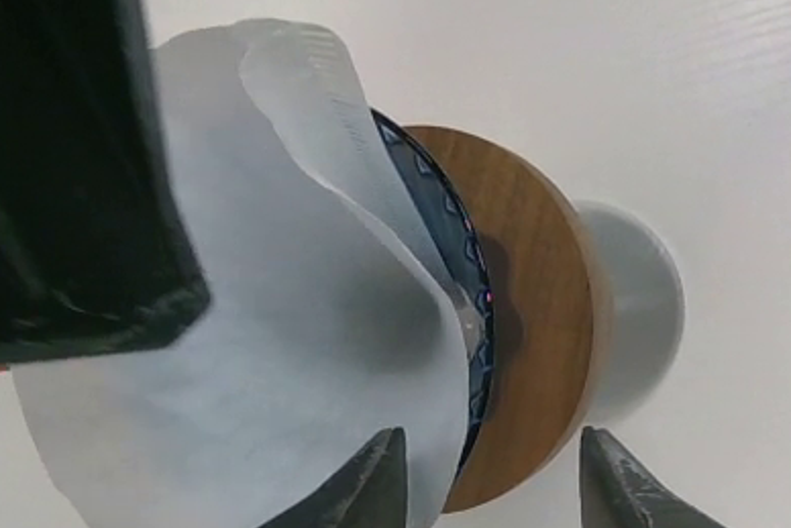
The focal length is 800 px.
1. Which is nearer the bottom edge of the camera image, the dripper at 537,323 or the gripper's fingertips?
the gripper's fingertips
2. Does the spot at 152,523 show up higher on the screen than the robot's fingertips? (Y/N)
N
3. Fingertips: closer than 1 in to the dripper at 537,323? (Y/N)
N
